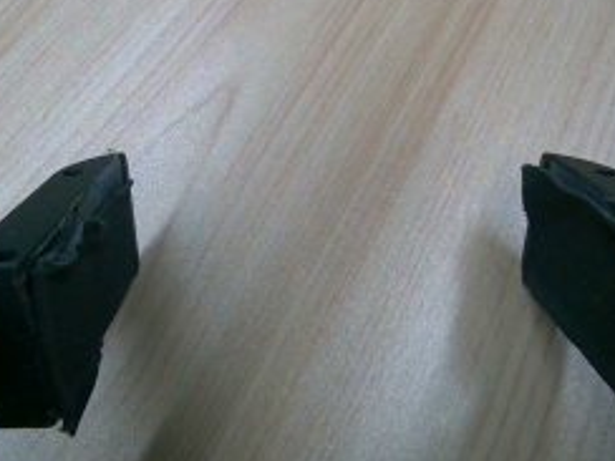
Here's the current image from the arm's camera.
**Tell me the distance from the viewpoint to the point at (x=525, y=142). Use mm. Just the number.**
115

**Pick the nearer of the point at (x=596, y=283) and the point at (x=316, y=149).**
point at (x=596, y=283)

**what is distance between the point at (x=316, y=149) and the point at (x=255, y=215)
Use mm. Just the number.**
19

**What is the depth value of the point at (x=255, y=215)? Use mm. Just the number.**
107

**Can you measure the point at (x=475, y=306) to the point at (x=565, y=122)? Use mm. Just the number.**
47

